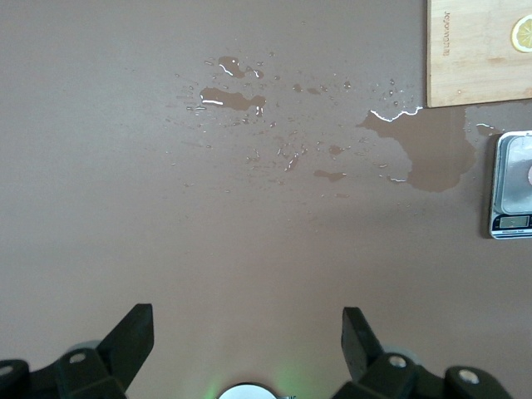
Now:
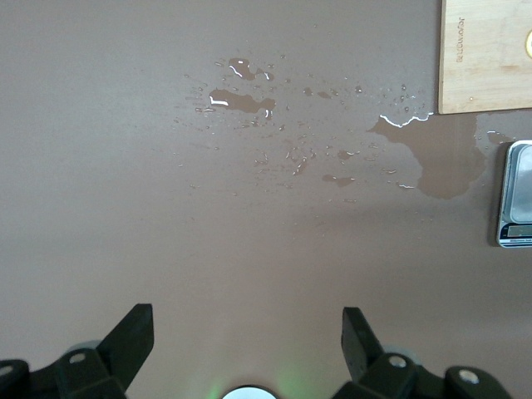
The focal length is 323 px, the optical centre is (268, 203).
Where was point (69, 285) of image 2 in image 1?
[65, 286]
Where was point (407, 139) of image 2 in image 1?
[397, 133]
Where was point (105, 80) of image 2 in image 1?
[96, 81]
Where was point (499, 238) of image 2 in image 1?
[491, 229]
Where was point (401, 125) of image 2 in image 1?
[390, 120]
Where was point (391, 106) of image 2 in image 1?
[380, 101]
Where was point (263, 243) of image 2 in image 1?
[256, 240]
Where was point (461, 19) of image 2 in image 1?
[447, 13]
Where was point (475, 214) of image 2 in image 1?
[467, 207]
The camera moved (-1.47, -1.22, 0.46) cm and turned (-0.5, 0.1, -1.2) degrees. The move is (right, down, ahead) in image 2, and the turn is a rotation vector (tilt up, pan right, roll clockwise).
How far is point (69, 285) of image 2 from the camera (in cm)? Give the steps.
In image 1: (65, 286)
Lens distortion: small
With the camera's turn undone = (65, 286) rotated by (0.5, -0.1, 1.2) degrees = (63, 279)
Shift in x = 63 - 69 = -6 px, too small to triangulate
Estimated depth ≈ 65.2 cm
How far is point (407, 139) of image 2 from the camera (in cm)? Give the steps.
In image 1: (397, 133)
Lens distortion: small
With the camera's turn undone = (397, 133) rotated by (0.5, -0.1, 1.2) degrees = (398, 133)
Shift in x = 398 - 407 = -9 px, too small to triangulate
Estimated depth ≈ 58.8 cm
